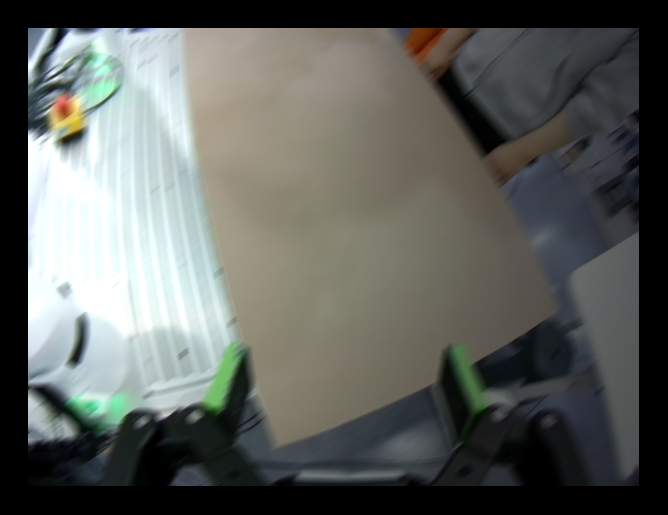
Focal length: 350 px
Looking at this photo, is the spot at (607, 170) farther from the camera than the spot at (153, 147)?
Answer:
Yes.
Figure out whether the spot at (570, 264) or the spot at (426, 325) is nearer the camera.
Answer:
The spot at (426, 325).
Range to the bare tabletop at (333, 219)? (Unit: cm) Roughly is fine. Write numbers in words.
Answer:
Fifty-one centimetres.
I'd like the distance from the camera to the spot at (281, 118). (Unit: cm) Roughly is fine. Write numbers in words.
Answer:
Fifty-six centimetres.
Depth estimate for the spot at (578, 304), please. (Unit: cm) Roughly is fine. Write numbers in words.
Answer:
Sixty-five centimetres.
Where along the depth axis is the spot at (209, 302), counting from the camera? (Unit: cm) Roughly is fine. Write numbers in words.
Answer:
Fifty-five centimetres.
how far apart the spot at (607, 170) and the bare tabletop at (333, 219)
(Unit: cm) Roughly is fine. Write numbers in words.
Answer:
Four hundred six centimetres.
